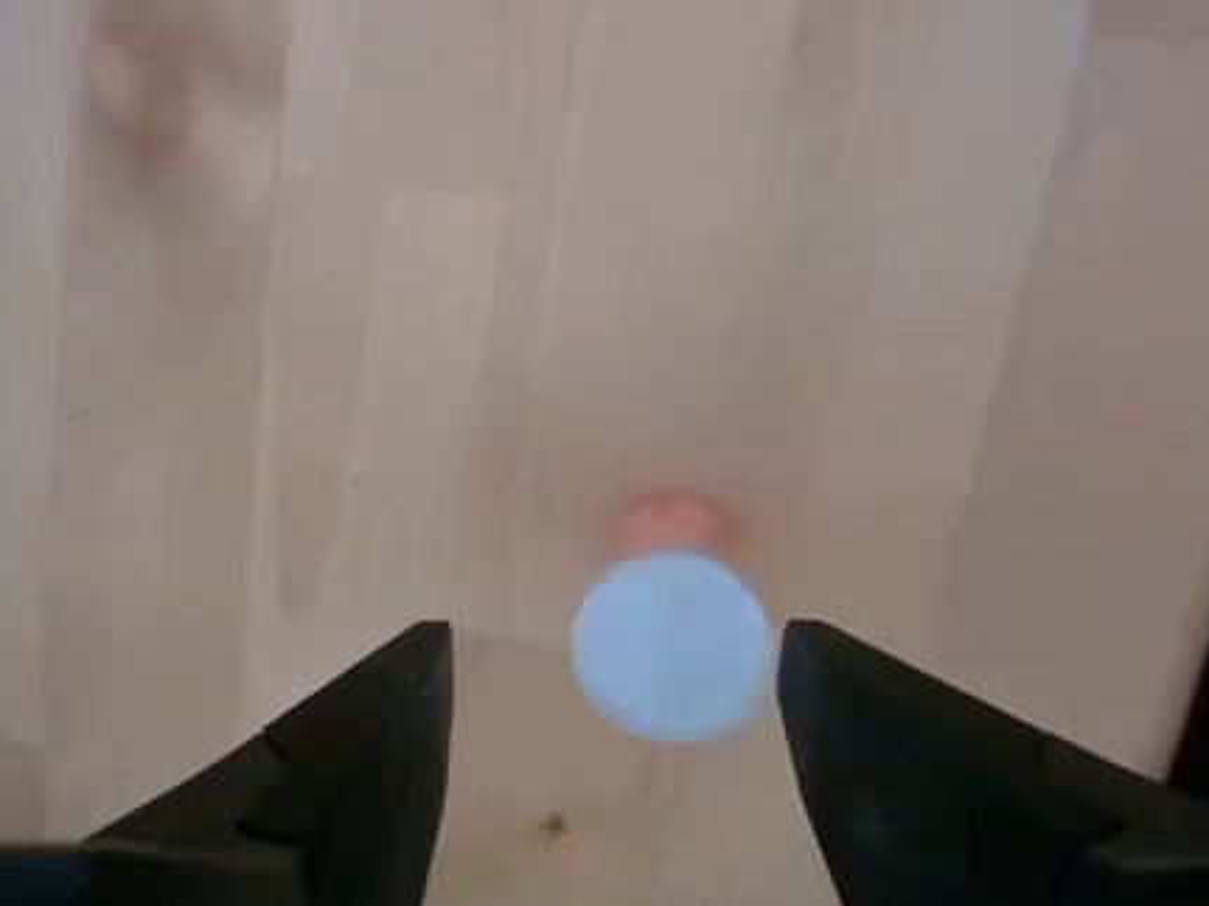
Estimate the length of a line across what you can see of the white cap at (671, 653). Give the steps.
True span ~ 2.3 cm
Edges: (671, 553), (671, 741)
Span in the image = 741 - 553 = 188 px
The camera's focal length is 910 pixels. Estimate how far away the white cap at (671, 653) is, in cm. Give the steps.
Distance = focal length * true span / span in the image = 910 * 2.3 / 188 = 11.1 cm
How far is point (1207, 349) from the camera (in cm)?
15.7
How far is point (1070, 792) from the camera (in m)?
0.065
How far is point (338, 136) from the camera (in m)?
0.171
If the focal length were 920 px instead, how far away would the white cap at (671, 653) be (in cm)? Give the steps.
Distance = focal length * true span / span in the image = 920 * 2.3 / 188 = 11.3 cm
